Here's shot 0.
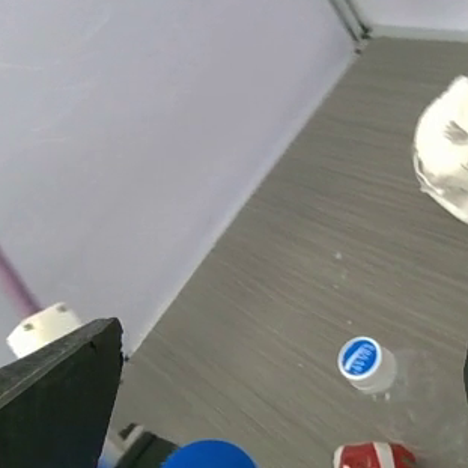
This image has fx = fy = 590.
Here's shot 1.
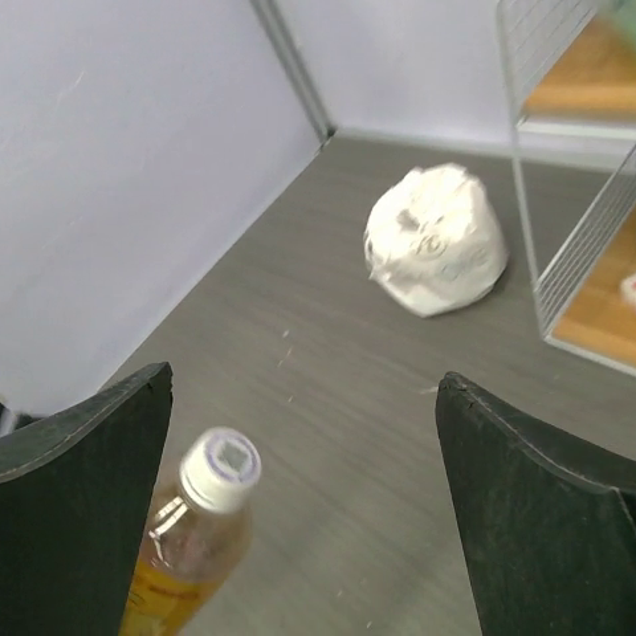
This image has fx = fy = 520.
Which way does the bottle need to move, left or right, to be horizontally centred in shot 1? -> Right
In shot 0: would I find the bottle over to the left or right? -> Right
